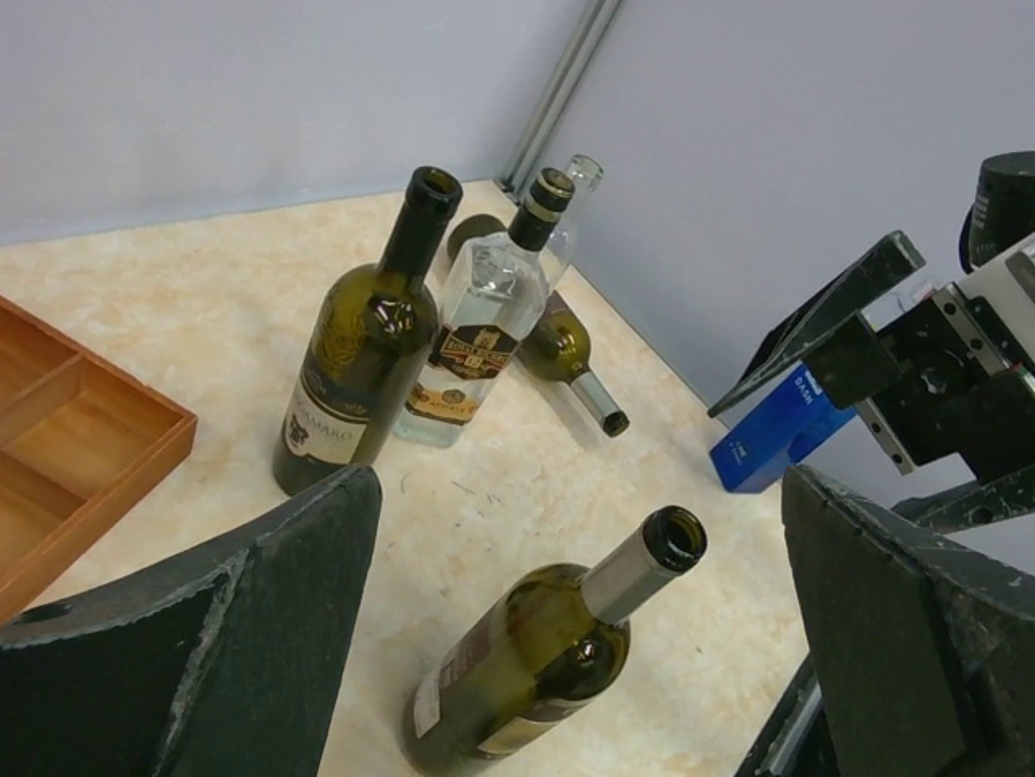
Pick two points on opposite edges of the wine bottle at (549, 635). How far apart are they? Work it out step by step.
True span ≈ 7.0 cm
Endpoints: (506, 593), (604, 690)
Span in pixels = √((604 - 506)² + (690 - 593)²) = 138 px
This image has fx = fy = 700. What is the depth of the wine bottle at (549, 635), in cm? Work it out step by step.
Depth = focal length × true span / span in pixels = 700 × 7.0 / 138 = 35.5 cm
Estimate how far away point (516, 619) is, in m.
0.361
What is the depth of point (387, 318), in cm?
42.8
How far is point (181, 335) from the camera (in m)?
0.590
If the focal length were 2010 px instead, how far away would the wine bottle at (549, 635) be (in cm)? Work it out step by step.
Depth = focal length × true span / span in pixels = 2010 × 7.0 / 138 = 102.0 cm
